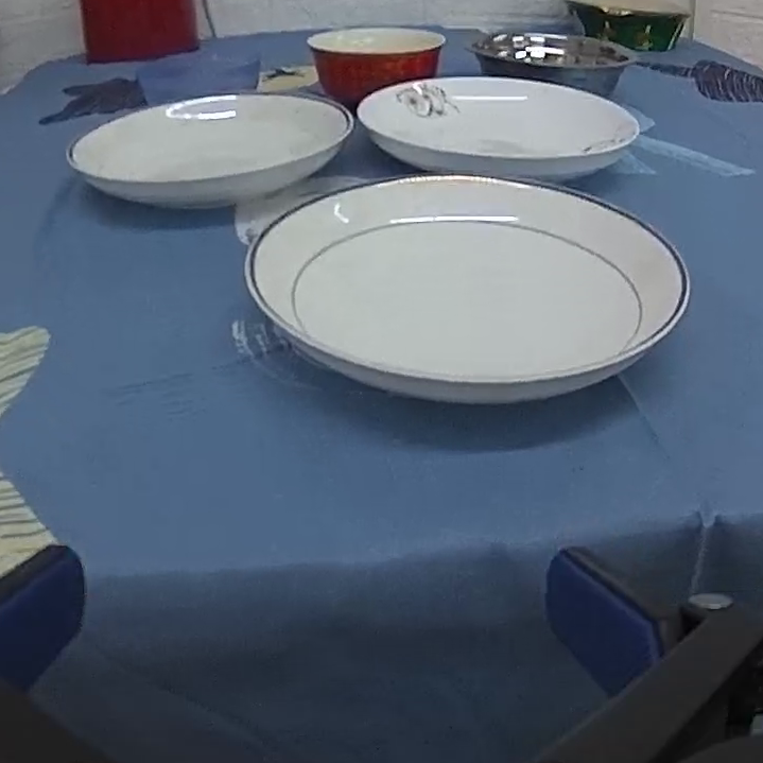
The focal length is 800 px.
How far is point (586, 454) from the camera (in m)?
0.252
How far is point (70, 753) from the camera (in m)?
0.064
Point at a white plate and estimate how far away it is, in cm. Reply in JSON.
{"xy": [441, 289], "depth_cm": 33.4}
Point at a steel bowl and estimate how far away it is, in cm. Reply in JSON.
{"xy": [571, 68], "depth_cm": 54.2}
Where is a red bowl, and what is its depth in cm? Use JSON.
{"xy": [359, 64], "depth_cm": 54.9}
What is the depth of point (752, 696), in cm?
8.6
